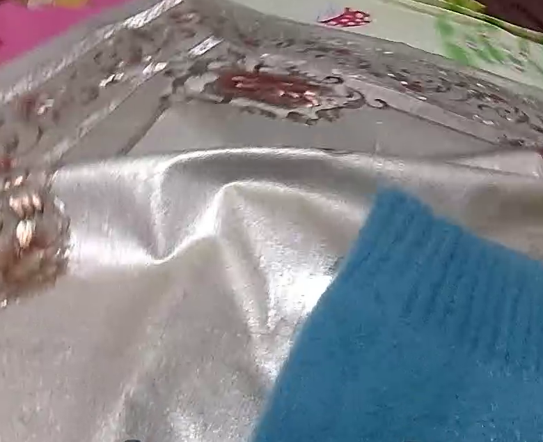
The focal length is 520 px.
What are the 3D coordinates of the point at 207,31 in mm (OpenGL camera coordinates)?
(-70, 215, -554)

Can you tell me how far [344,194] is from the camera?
28.5cm

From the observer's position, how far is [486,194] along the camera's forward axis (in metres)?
0.308

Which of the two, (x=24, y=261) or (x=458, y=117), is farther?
(x=458, y=117)

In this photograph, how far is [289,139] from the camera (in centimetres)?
36.6

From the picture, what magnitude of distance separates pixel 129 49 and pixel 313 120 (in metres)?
0.206

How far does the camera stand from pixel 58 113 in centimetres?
37.5

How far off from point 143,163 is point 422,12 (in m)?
0.702

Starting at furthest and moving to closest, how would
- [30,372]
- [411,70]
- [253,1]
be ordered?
[253,1]
[411,70]
[30,372]

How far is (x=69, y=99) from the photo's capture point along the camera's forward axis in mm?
396

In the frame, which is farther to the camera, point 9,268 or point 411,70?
point 411,70

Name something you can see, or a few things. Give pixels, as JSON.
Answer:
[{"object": "blue knit garment", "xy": [509, 406]}]

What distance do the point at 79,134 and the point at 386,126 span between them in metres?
0.245

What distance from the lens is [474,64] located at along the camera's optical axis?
2.083 ft

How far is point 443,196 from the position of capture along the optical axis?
299 mm

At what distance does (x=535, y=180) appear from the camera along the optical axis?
1.075 feet

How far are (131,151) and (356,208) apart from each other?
146 mm

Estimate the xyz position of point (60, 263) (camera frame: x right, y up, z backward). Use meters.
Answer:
(-0.104, -0.018, -0.241)
